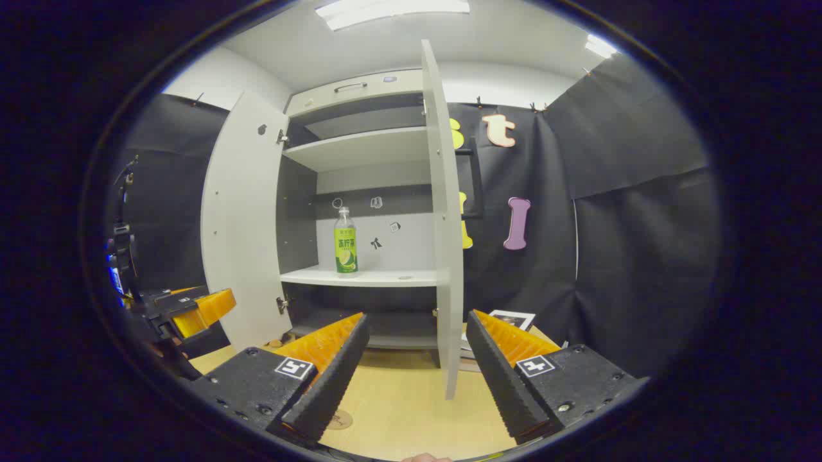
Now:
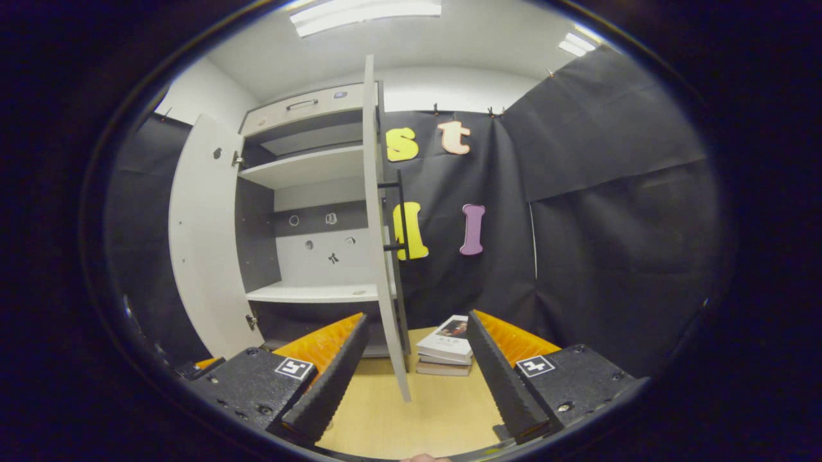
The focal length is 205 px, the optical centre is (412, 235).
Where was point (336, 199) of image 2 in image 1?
[383, 183]
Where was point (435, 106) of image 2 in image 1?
[478, 99]
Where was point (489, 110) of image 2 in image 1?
[531, 106]
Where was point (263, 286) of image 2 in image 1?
[299, 268]
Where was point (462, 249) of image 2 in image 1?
[506, 243]
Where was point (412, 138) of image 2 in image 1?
[457, 129]
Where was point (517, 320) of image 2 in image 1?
[552, 321]
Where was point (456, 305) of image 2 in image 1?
[497, 301]
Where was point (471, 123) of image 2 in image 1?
[515, 117]
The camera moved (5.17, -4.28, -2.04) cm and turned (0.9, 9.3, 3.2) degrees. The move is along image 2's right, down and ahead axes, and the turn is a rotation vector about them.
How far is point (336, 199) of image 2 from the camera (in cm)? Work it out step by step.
Match in image 1: (383, 183)
Lens distortion: too large to triangulate
Depth ≈ 72.4 cm
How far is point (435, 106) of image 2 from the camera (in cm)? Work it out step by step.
Match in image 1: (478, 99)
Lens distortion: too large to triangulate
Depth ≈ 109.7 cm
